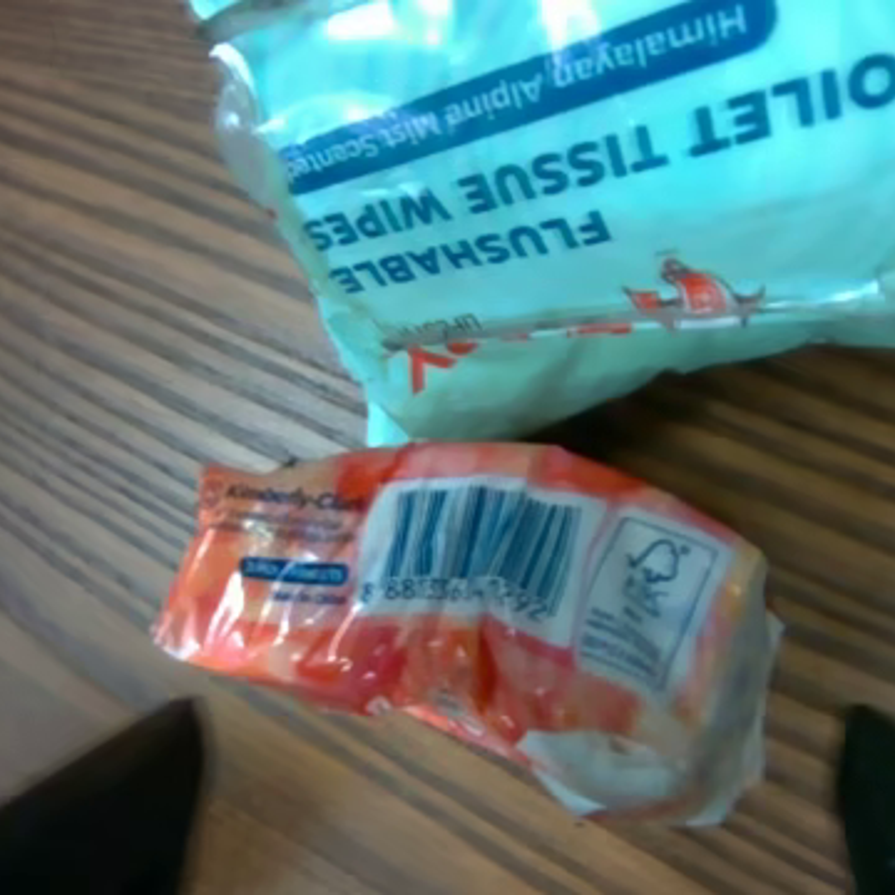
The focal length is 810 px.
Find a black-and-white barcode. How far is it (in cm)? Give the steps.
Location: (481, 535)
Edge pixels: (469, 600), (482, 484)
Size in pixels = √((482 - 469)² + (600 - 484)²) = 117 px
Physical size ≈ 1.3 cm
Distance from the camera = focal length · physical size / size in pixels = 810 · 1.3 / 117 = 9.0 cm
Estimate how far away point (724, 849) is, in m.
0.136
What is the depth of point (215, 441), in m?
0.159
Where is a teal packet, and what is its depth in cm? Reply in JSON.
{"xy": [602, 195], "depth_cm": 7.1}
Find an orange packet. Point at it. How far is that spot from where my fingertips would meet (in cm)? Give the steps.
Where the fingertips would meet: at (517, 741), depth ≈ 9.5 cm
Orange packet: at (473, 585), depth ≈ 8.6 cm
Ahead = object depth - fingertip depth = 8.6 - 9.5 = -0.9 cm
Right of the fingertips ≈ -0.5 cm
Down from the fingertips ≈ -2.0 cm
Straight-line distance = √(ahead² + right² + down²) = √((-0.9)² + (-0.5)² + (-2.0)²) = 2.2 cm
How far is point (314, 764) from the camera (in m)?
0.175
